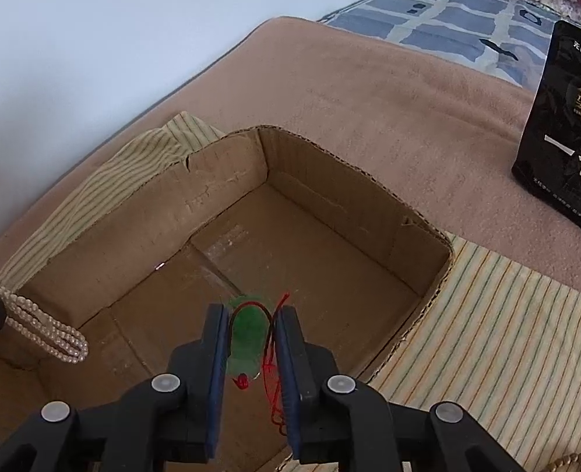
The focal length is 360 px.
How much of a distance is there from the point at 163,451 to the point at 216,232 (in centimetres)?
20.5

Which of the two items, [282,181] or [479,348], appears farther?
[282,181]

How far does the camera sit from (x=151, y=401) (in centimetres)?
7.0

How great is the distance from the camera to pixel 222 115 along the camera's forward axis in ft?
1.194

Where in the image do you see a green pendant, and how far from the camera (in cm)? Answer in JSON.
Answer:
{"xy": [250, 330], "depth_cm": 11.8}

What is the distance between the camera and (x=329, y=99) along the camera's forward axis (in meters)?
0.366

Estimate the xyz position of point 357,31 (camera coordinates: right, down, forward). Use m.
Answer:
(0.119, -0.330, 0.511)

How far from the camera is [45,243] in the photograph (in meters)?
0.283

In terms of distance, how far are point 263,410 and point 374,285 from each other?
105 millimetres

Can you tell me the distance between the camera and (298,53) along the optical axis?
0.430 metres

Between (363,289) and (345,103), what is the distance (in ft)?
0.720

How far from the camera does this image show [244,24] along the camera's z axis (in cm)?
45.5

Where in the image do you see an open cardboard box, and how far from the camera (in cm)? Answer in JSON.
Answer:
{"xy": [150, 190], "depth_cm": 22.3}

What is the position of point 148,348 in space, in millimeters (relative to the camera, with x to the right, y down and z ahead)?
(-91, 75, 215)

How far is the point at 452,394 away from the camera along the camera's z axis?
186 millimetres

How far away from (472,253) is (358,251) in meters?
0.087

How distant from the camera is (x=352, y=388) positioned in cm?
8.1

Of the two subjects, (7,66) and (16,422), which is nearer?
(16,422)

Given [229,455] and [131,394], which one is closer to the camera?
[131,394]
